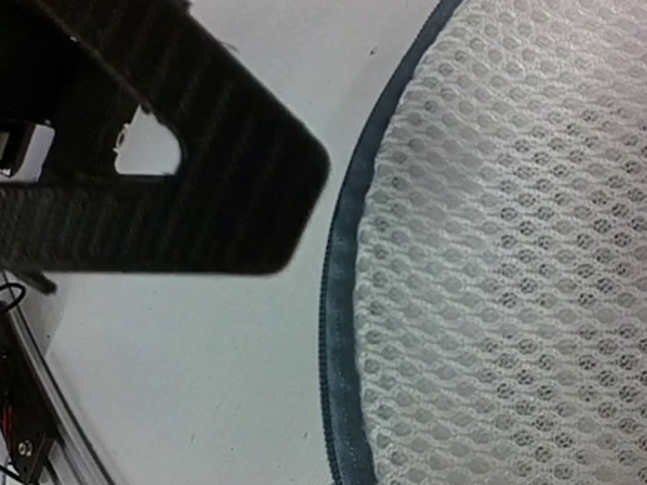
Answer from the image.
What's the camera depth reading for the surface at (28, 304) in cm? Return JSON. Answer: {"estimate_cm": 43.7}
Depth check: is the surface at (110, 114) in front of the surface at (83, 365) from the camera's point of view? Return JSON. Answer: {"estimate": true}
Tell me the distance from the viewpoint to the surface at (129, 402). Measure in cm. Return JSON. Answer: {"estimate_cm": 31.7}
